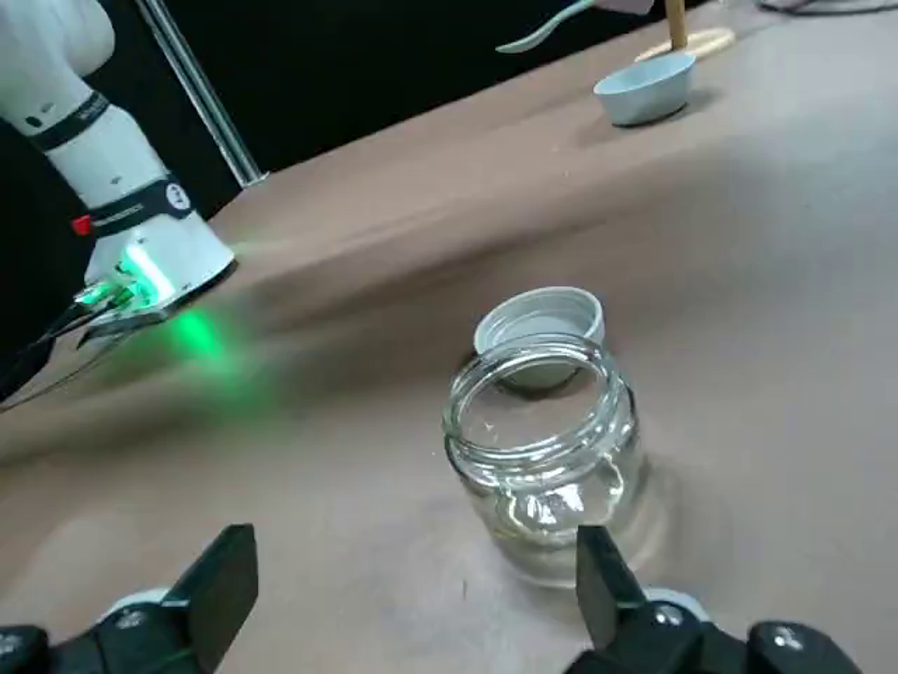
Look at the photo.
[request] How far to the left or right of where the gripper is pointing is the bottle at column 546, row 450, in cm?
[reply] right 5.0 cm
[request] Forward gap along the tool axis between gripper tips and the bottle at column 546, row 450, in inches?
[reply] 3.1 in
